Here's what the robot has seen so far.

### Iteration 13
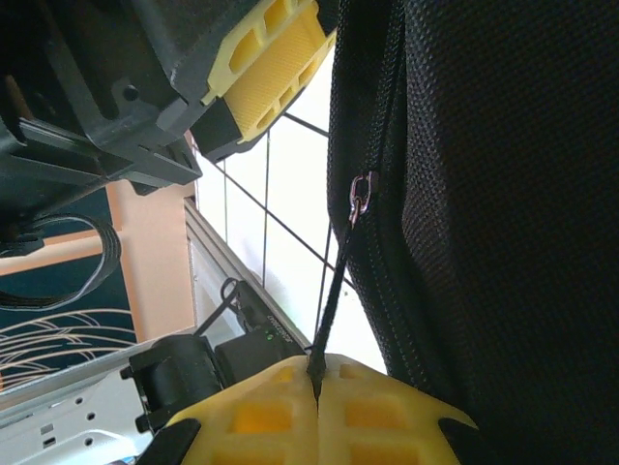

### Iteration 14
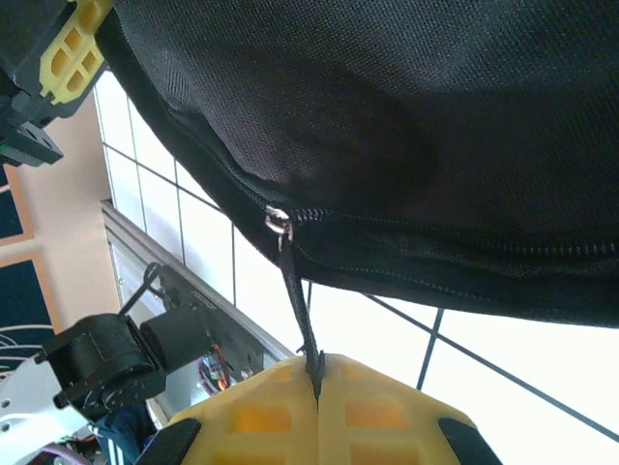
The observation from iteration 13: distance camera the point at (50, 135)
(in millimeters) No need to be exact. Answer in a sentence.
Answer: The depth of the point at (50, 135) is 73 mm.
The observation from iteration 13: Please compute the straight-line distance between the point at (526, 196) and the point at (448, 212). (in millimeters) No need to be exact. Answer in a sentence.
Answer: Measured point to point, the point at (526, 196) and the point at (448, 212) are 13 mm apart.
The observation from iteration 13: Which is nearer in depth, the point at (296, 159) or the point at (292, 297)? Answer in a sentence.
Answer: The point at (296, 159) and the point at (292, 297) differ in depth, and the closer of them is the point at (296, 159).
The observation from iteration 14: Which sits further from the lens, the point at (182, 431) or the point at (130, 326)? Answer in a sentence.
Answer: Of the pair the point at (130, 326) and the point at (182, 431), the one farther out is the point at (130, 326).
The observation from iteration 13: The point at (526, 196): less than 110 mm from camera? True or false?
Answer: true
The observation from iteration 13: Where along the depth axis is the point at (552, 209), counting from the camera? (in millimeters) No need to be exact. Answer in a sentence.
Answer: The distance between the camera and the point at (552, 209) comes out to 64 mm.
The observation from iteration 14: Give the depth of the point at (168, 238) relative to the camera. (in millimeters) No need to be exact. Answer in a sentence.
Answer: The distance between the lens and the point at (168, 238) is 460 mm.
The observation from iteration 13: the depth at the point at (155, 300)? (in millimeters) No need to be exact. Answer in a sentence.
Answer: The camera sees the point at (155, 300) at a depth of 685 mm.
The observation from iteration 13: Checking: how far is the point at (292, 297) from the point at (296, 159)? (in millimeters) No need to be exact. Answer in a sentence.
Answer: A straight line from the point at (292, 297) to the point at (296, 159) would be 139 mm long.
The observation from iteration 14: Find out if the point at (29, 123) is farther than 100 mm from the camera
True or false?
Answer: true
